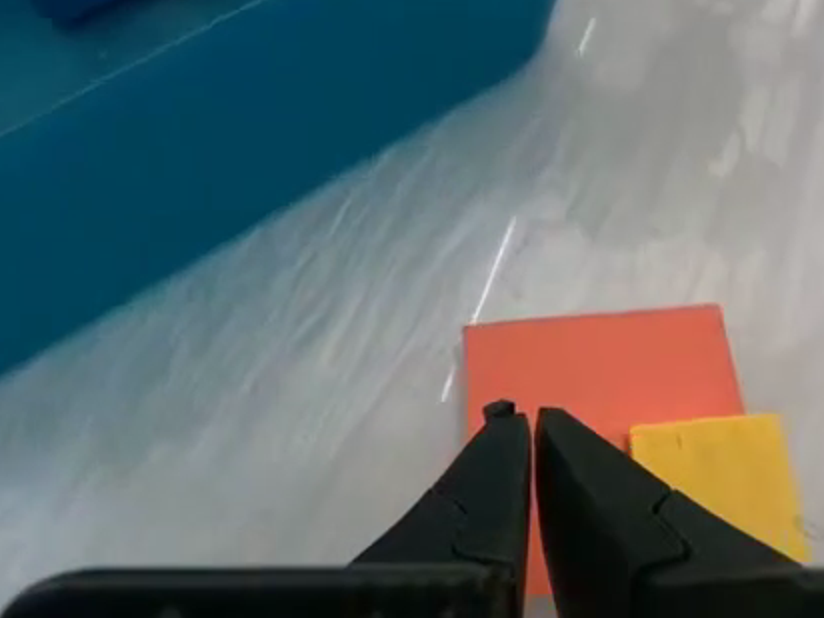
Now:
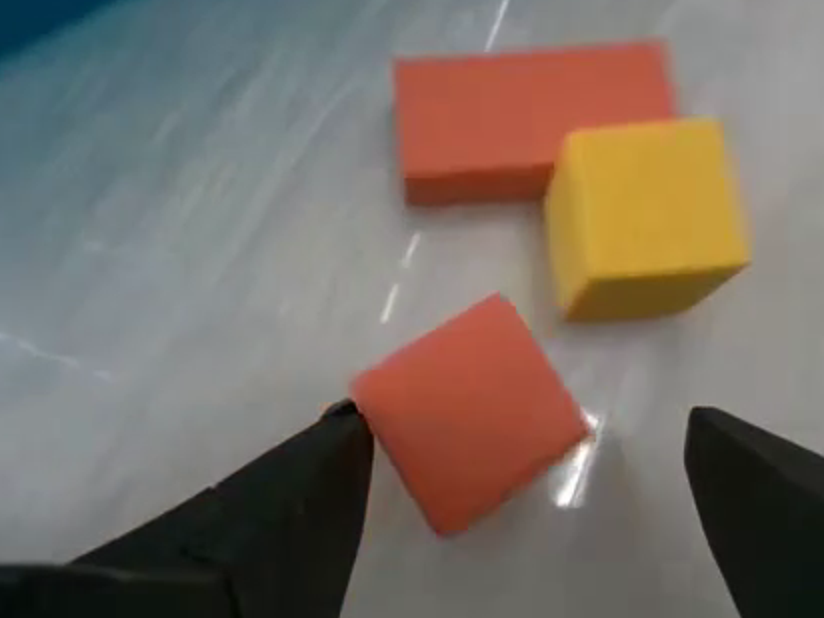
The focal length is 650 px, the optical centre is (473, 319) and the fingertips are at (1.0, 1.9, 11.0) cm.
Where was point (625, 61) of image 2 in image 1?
[683, 332]
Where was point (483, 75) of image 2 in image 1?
[542, 340]
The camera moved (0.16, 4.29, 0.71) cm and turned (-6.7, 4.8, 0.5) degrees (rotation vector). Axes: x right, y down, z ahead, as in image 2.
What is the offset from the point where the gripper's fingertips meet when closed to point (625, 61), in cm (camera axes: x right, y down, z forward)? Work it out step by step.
Same point in image 1: (683, 332)
Lens distortion: small
With the camera's turn undone = (683, 332) rotated by (6.7, -4.8, -0.5) degrees = (625, 255)
Shift in y = 255 - 61 = 194 px
Pixels from centre = 255 - 319 = -64 px
Depth = (focal length × move down - pixels from centre × move ahead) / shift = (650 × 4.29 - (-64) × 0.71) / 194 = (2788.5 - (-45.44)) / 194 = 2833.94 / 194 = 14.6 cm
Right of the camera = (x - centre x) × depth / focal length = (625 - 473) × 14.6 / 650 = 3.4 cm
Down from the camera = (y - centre y) × depth / focal length = (61 - 319) × 14.6 / 650 = -5.8 cm
Offset = (right, down, depth) - fingertips = (3.4, -5.8, 14.6) - (1.0, 1.9, 11.0) = (2.4, -7.7, 3.6) cm
If I closed now, would that point be between the fingertips? no
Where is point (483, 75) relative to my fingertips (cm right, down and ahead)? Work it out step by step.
Same point in image 1: (542, 340)
Lens distortion: small
With the camera's turn undone = (542, 340) rotated by (6.7, -4.8, -0.5) degrees = (487, 264)
Shift in y = 264 - 75 = 189 px
Pixels from centre = 264 - 319 = -55 px
Depth = (focal length × move down - pixels from centre × move ahead) / shift = (650 × 4.29 - (-55) × 0.71) / 189 = (2788.5 - (-39.05)) / 189 = 2827.55 / 189 = 15.0 cm
Right of the camera = (x - centre x) × depth / focal length = (483 - 473) × 15.0 / 650 = 0.2 cm
Down from the camera = (y - centre y) × depth / focal length = (75 - 319) × 15.0 / 650 = -5.6 cm
Offset = (right, down, depth) - fingertips = (0.2, -5.6, 15.0) - (1.0, 1.9, 11.0) = (-0.8, -7.5, 4.0) cm
If I closed now, would that point be between the fingertips? no
